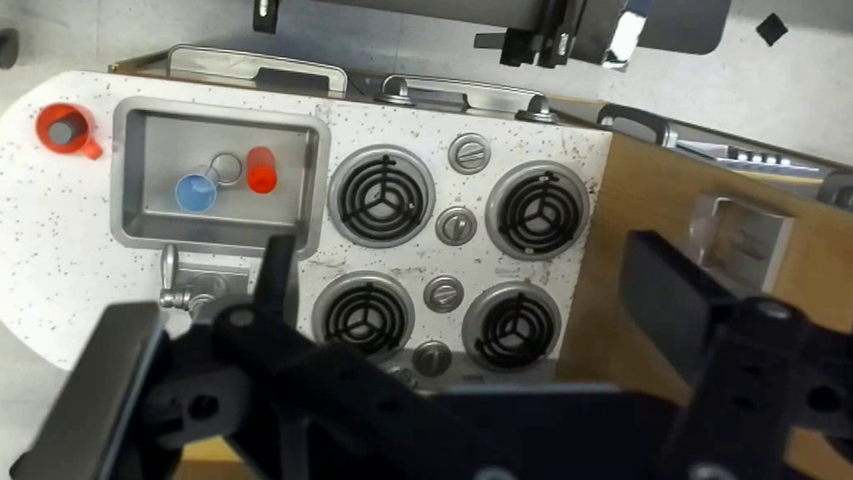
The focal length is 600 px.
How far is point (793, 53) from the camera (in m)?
1.36
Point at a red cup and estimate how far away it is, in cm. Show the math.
Location: (51, 112)
Opposite edges: (66, 154), (74, 104)
Apparent size = sqrt((74 - 66)**2 + (154 - 104)**2) = 51 px
True size ~ 5.4 cm
Depth = focal length * true size / apparent size = 600 * 5.4 / 51 = 63.5 cm
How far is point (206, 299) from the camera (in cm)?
75.0
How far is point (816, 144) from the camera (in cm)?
142.4
